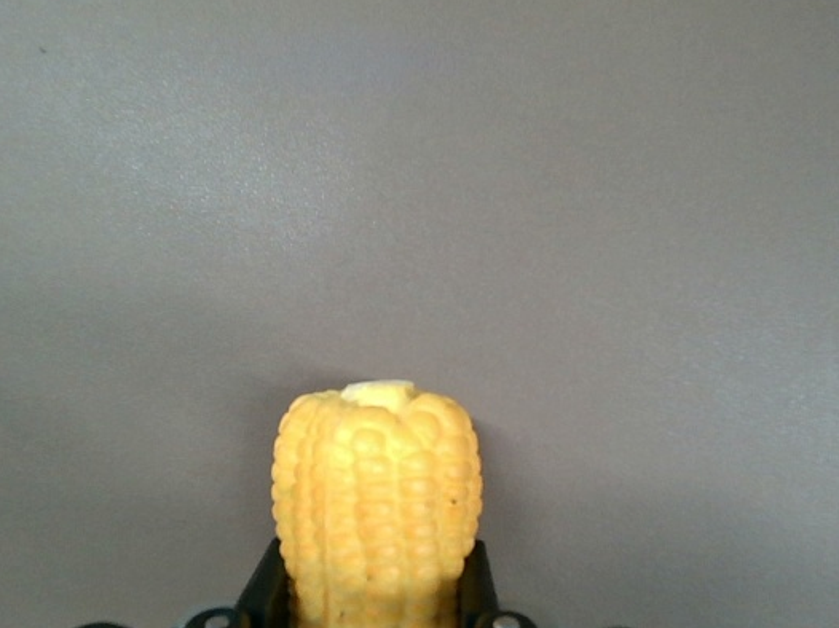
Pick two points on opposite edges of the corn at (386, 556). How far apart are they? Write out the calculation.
Physical span ~ 4.1 cm
Opposite edges: (282, 555), (464, 557)
Apparent span = sqrt((464 - 282)**2 + (557 - 555)**2) = 182 px
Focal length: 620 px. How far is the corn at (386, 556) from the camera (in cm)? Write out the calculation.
Depth = focal length * physical span / apparent span = 620 * 4.1 / 182 = 14.0 cm
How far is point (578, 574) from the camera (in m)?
0.170
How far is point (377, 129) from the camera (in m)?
0.172
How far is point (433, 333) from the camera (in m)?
0.172
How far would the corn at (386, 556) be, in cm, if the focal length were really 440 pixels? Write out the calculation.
Depth = focal length * physical span / apparent span = 440 * 4.1 / 182 = 9.9 cm
